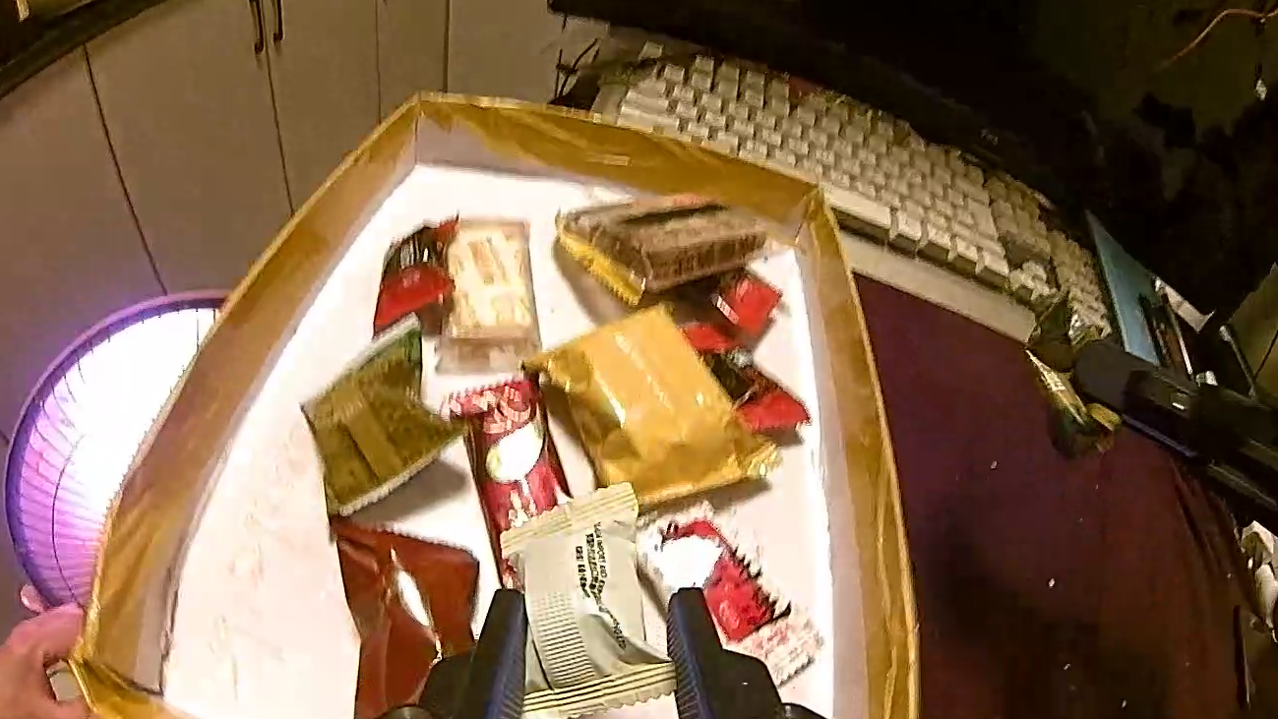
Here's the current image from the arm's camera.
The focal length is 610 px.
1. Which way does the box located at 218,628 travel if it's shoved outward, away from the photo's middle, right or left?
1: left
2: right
1
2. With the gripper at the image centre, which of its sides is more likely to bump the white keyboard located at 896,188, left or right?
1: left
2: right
2
